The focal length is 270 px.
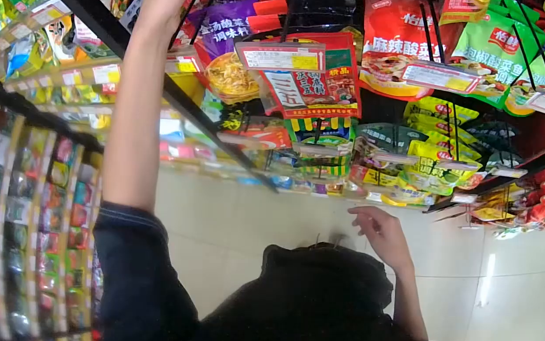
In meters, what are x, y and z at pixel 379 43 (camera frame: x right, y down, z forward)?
(0.190, -0.224, 0.415)

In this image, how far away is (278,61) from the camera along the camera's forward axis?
295 millimetres

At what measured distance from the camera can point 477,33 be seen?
0.332 metres

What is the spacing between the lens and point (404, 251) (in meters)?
0.432

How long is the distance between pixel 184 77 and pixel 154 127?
0.333m

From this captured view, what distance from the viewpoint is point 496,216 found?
2.357 feet

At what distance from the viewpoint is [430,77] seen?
25.1 cm

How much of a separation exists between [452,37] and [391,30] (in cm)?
11.6

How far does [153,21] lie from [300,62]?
0.560 ft

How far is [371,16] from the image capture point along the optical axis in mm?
364

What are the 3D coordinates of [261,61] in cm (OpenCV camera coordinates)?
(-1.4, -12.9, 30.2)

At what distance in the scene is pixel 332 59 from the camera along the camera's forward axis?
0.367 meters

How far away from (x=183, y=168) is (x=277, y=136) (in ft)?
3.344

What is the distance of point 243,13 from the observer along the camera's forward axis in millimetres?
431

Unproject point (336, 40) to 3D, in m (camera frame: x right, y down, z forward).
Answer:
(0.088, -0.178, 0.334)

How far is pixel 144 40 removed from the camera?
0.769ft

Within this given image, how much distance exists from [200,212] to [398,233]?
133.6 centimetres

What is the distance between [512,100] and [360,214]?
46.3 cm
